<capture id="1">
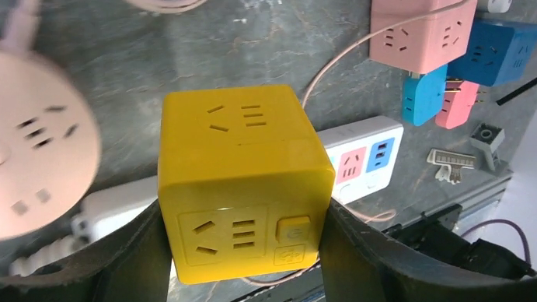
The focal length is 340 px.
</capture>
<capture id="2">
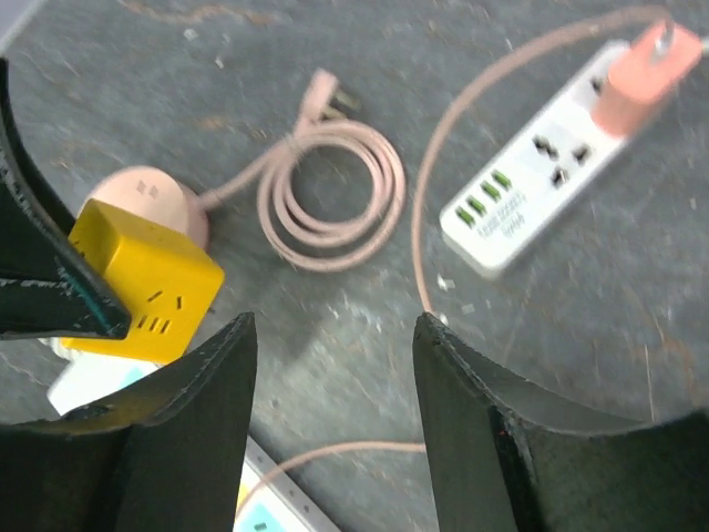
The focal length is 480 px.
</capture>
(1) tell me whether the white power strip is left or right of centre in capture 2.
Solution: Right.
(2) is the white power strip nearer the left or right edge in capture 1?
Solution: Left.
